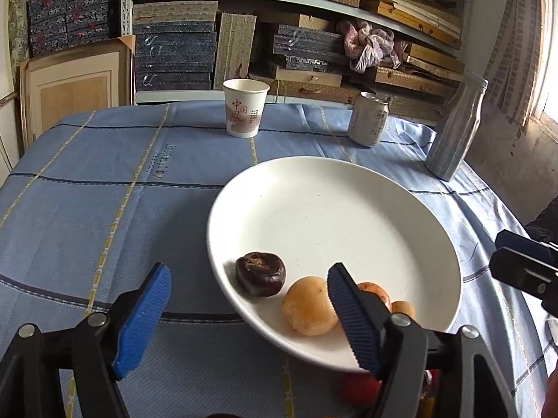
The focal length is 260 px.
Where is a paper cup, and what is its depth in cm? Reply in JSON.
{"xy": [246, 95], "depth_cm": 36.5}
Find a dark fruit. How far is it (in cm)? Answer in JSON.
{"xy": [260, 273], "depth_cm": 18.6}
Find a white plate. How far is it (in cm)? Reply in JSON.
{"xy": [319, 213], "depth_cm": 28.7}
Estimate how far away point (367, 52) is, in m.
1.001
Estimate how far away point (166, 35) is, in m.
0.991
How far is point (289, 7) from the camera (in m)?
1.051
